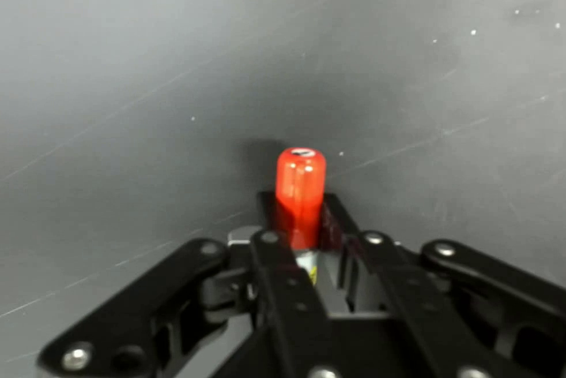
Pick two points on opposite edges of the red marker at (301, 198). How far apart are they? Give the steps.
True span ≈ 1.7 cm
Opposite edges: (276, 197), (323, 200)
Apparent span = √((323 − 276)² + (200 − 197)²) = 47 px
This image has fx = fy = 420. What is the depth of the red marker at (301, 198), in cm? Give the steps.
Depth = focal length × true span ÷ apparent span = 420 × 1.7 ÷ 47 = 15.2 cm
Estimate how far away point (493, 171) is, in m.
0.173
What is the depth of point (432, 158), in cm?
17.3
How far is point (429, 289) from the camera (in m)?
0.096
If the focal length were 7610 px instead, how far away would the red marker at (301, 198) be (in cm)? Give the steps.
Depth = focal length × true span ÷ apparent span = 7610 × 1.7 ÷ 47 = 275.3 cm
